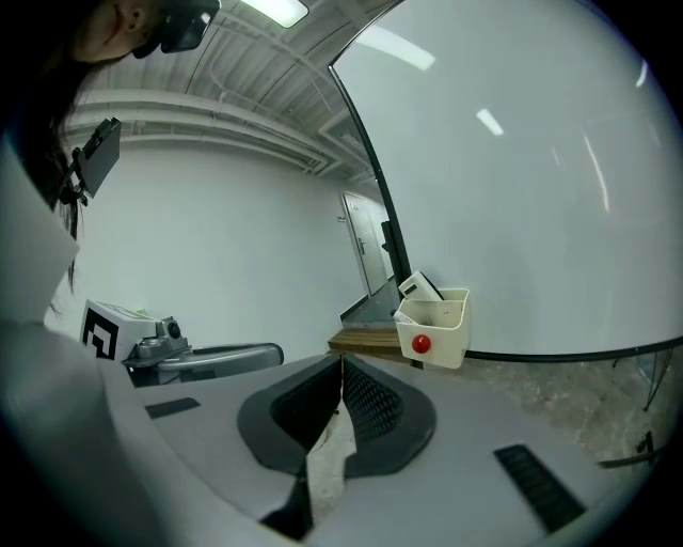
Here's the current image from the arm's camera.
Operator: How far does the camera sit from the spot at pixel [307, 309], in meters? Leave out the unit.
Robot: 1.75
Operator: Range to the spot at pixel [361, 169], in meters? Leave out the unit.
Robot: 2.71
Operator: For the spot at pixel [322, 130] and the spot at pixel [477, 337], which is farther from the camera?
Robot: spot at pixel [322, 130]
